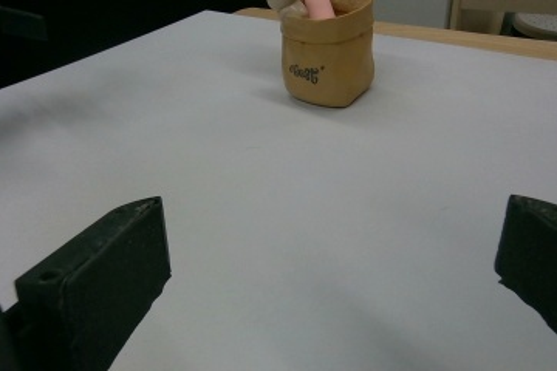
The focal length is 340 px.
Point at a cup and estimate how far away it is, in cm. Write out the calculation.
Location: (328, 59)
Edges: (282, 54), (372, 54)
Span in pixels = 372 − 282 = 90 px
True span ≈ 7.7 cm
Depth = focal length × true span / span in pixels = 340 × 7.7 / 90 = 29.1 cm
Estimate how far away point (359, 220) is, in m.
0.199
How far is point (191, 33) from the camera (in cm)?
54.7
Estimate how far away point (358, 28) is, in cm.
26.0
